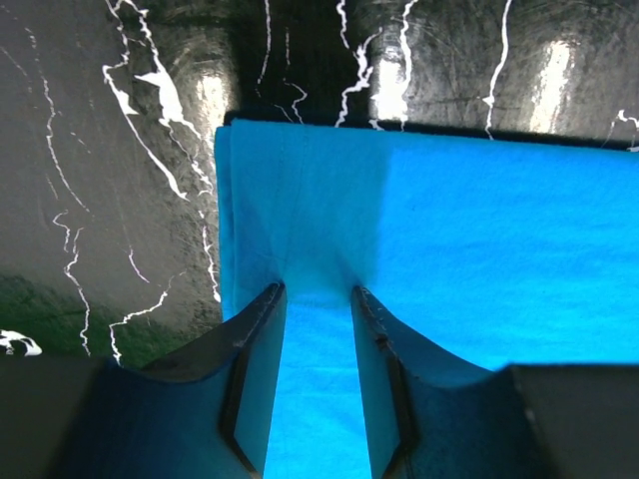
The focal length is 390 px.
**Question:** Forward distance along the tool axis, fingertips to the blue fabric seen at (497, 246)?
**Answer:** 1.2 cm.

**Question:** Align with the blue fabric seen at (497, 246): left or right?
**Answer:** Right.

